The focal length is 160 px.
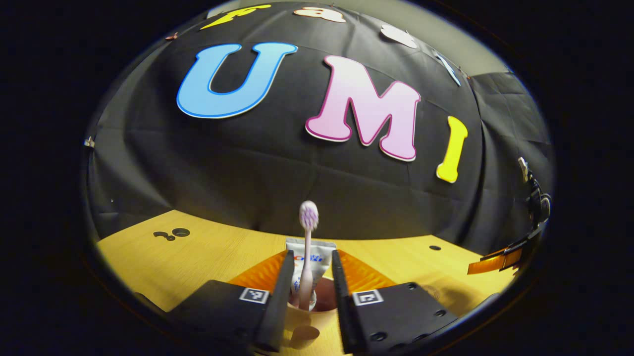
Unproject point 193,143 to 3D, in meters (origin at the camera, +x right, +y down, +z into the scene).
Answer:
(-0.325, -0.116, 0.316)

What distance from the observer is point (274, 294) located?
64 mm

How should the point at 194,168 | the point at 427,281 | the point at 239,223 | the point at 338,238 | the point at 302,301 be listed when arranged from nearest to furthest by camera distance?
the point at 302,301 → the point at 427,281 → the point at 194,168 → the point at 239,223 → the point at 338,238

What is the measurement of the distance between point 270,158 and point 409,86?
53.3 centimetres

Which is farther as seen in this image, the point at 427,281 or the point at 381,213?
the point at 381,213

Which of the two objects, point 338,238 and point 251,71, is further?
point 338,238

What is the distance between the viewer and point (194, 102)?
27.5 cm

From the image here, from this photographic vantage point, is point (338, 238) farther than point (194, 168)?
Yes

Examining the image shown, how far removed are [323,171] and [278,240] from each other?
240 millimetres

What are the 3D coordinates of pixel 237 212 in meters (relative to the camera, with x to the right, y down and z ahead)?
(-0.218, 0.097, 0.397)

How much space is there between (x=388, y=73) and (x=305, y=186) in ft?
1.62

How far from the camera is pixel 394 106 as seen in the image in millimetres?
389

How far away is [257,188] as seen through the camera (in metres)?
0.39

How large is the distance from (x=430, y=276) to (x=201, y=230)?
60.0cm

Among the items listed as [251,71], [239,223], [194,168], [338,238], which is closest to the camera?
[251,71]

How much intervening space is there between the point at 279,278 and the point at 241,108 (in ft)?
1.29

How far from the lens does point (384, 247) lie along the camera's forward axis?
0.42 meters

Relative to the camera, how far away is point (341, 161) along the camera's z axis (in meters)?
0.40

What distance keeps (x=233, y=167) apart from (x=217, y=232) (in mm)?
197

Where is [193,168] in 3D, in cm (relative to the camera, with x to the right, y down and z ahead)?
(-33.5, -4.2, 33.7)

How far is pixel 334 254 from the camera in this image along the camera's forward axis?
0.12 metres

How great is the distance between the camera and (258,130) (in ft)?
1.14

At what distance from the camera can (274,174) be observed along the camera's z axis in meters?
0.39
